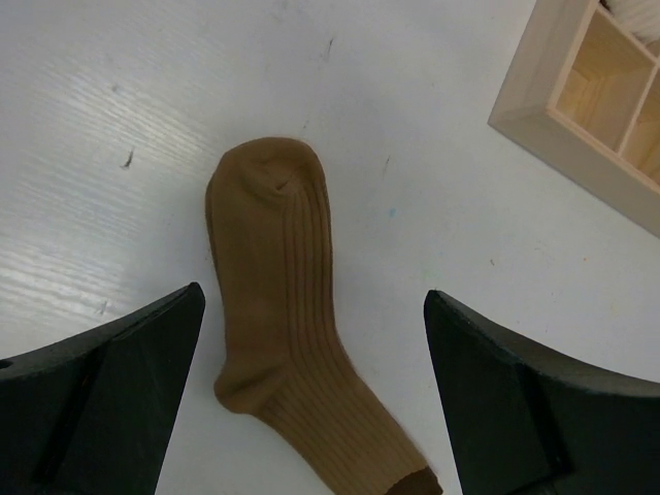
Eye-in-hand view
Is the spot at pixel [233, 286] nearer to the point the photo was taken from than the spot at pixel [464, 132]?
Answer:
Yes.
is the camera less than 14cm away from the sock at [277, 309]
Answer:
No.
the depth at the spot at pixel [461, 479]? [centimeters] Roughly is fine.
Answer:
The distance between the lens and the spot at pixel [461, 479] is 11cm.
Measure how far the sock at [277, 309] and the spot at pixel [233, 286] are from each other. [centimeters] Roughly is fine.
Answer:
The segment joining the sock at [277, 309] and the spot at pixel [233, 286] has a length of 3cm.
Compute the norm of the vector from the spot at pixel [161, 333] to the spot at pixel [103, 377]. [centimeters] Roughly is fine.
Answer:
The spot at pixel [161, 333] and the spot at pixel [103, 377] are 3cm apart.
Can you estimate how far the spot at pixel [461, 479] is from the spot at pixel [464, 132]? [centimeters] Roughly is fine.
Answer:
Measured in 3D, the distance from the spot at pixel [464, 132] to the spot at pixel [461, 479] is 25cm.
